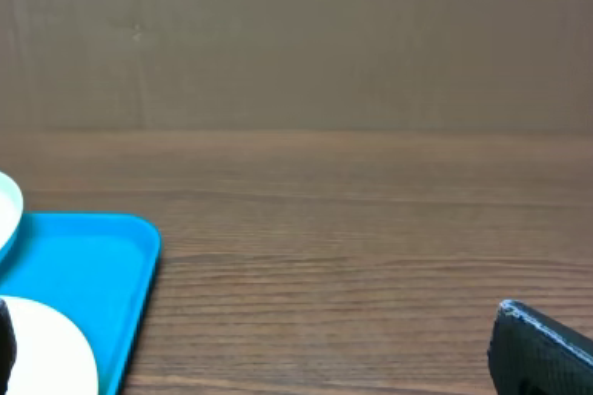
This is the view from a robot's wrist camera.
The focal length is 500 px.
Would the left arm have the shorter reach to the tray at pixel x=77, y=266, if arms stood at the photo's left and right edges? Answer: yes
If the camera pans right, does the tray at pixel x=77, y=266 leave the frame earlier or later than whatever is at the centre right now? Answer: earlier
